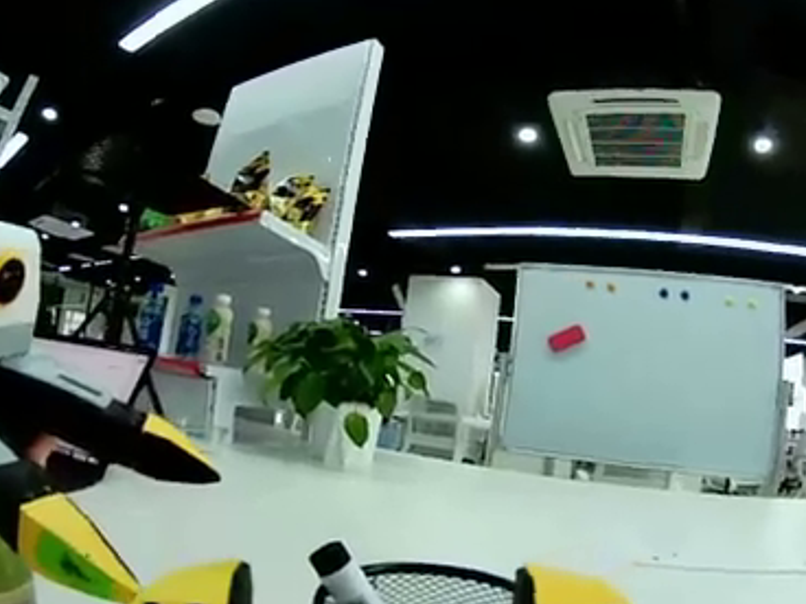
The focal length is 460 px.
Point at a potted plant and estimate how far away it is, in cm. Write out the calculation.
Location: (344, 375)
Edge pixels: (300, 413), (404, 336)
Size in pixels = √((404 - 300)² + (413 - 336)²) = 129 px
Actual size ≈ 25.8 cm
Distance = focal length · actual size / size in pixels = 460 · 25.8 / 129 = 92.0 cm
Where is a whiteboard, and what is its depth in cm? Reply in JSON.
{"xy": [669, 381], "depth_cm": 116.0}
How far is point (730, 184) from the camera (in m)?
2.941
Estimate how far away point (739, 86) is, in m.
1.962
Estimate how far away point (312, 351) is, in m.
0.913
